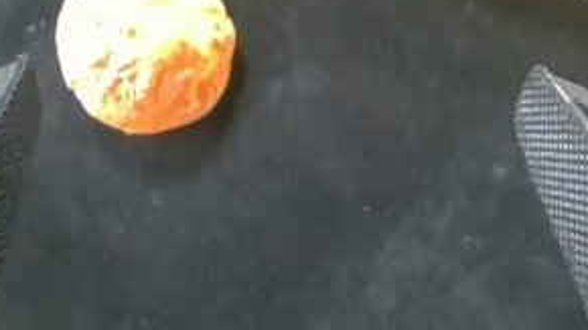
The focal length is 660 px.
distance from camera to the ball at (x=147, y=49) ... 25cm
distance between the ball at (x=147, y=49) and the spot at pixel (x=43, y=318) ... 12cm
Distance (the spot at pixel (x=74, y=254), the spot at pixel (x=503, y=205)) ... 18cm
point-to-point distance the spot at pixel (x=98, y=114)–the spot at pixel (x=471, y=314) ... 17cm
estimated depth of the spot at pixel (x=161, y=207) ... 28cm
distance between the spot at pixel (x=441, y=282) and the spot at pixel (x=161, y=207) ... 12cm
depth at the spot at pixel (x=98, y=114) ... 27cm
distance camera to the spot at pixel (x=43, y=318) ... 27cm
